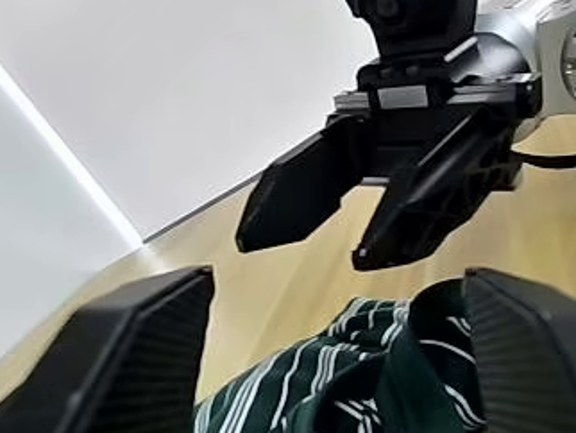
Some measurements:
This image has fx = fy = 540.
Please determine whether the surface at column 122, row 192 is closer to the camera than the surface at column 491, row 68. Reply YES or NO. NO
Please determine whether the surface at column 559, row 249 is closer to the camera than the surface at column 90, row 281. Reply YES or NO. YES
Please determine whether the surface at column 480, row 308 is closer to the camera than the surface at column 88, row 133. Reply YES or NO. YES
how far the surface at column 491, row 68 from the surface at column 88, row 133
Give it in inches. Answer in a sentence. That's roughly 32.7 inches.
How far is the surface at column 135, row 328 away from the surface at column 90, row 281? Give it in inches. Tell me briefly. Roughly 33.1 inches in a straight line.
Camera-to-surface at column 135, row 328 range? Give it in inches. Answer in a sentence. The camera is 2.9 inches from the surface at column 135, row 328.
